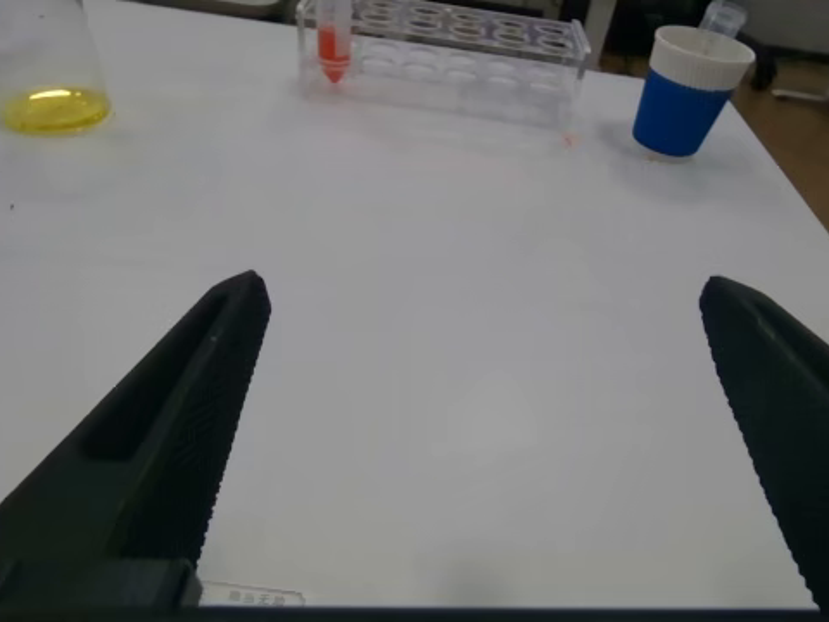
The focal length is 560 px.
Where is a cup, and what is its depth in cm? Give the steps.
Pixel: (702, 61)
Endpoints: (678, 156), (708, 32)
Size in pixels = sqrt((708 - 678)**2 + (156 - 32)**2) = 128 px
Actual size ~ 10.2 cm
Depth = focal length * actual size / size in pixels = 560 * 10.2 / 128 = 44.6 cm
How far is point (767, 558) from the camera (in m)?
0.240
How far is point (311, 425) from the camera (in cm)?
25.9
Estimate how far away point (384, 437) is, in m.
0.259
